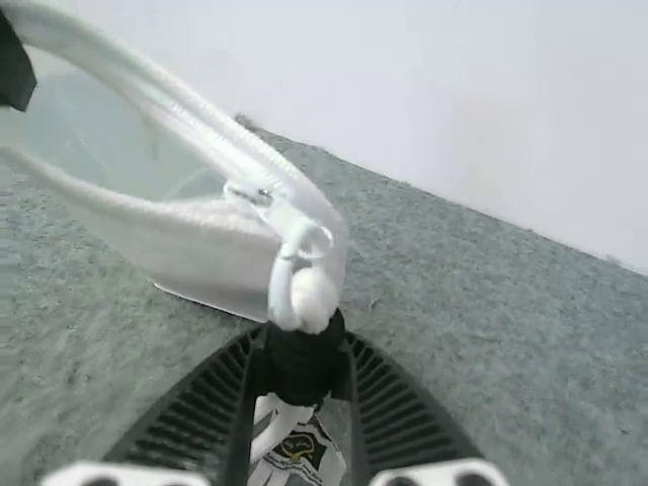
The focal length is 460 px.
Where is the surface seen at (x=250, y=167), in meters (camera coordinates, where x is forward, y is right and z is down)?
(0.109, -0.020, -0.018)

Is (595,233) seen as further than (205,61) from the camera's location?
No

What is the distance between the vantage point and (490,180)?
418 mm

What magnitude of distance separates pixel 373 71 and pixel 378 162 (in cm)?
9.1

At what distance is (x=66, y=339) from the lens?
0.908ft

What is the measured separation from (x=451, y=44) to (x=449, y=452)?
368 millimetres

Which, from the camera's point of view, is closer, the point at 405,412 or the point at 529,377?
the point at 405,412

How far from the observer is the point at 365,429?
0.090m

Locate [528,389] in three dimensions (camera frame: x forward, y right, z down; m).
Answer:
(0.294, 0.125, 0.093)

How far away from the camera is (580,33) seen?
320 mm

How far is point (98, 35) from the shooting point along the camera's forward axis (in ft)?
0.385

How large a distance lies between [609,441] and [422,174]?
0.275 meters

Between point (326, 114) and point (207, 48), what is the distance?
17.5 centimetres

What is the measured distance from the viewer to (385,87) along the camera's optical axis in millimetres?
435

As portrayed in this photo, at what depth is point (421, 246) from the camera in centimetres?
39.4

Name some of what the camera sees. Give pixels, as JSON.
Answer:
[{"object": "small label", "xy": [295, 446]}, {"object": "slider", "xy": [274, 193]}]

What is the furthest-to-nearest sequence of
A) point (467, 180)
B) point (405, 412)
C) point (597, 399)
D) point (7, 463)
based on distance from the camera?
point (467, 180), point (597, 399), point (7, 463), point (405, 412)

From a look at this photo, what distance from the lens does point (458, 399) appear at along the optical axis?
283 mm
